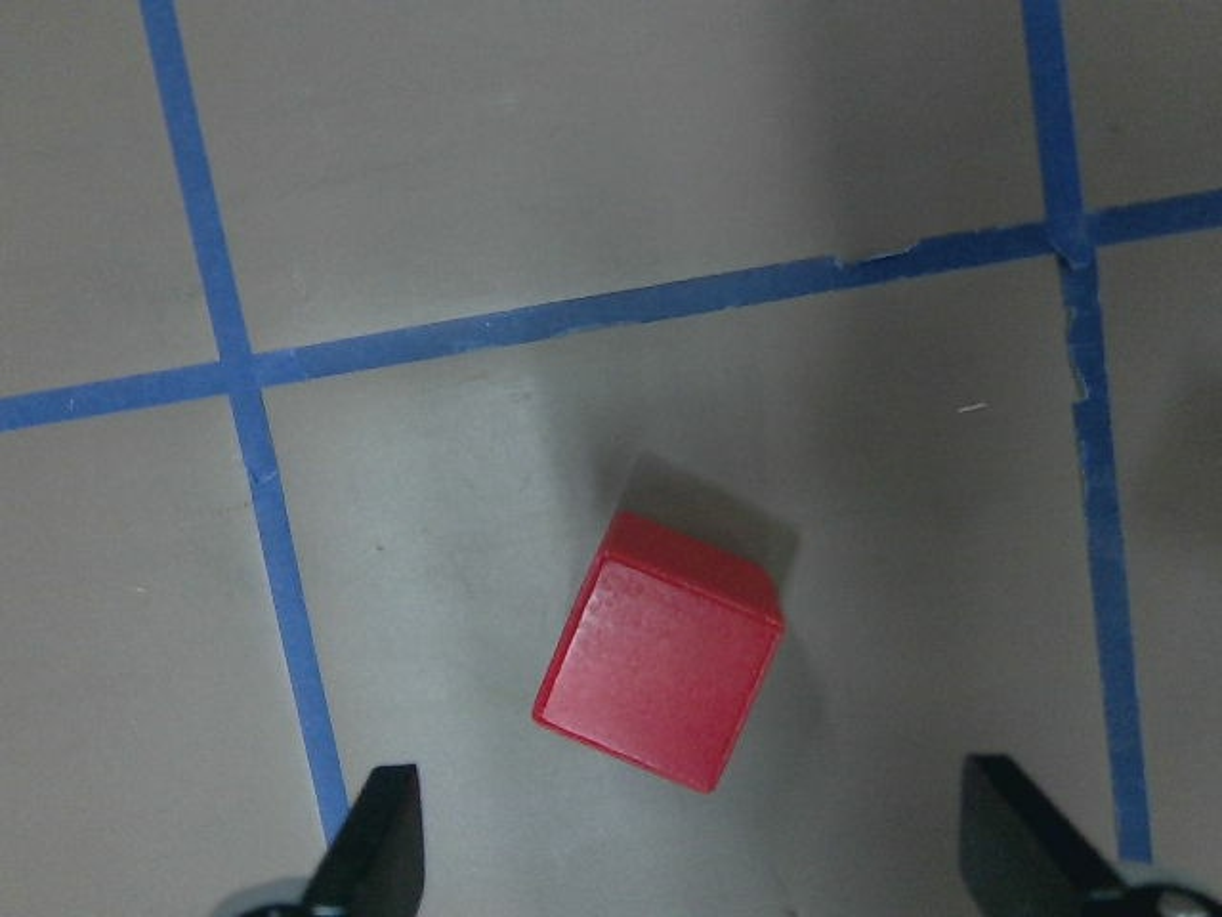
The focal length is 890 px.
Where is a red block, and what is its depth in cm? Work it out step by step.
Pixel: (676, 625)
Edge pixels: (571, 612), (757, 690)
Size in pixels = √((757 - 571)² + (690 - 612)²) = 202 px
Physical size ≈ 4.8 cm
Distance from the camera = focal length × physical size / size in pixels = 890 × 4.8 / 202 = 21.1 cm
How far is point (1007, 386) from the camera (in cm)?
24.5
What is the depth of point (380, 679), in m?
0.272
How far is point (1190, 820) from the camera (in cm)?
25.9
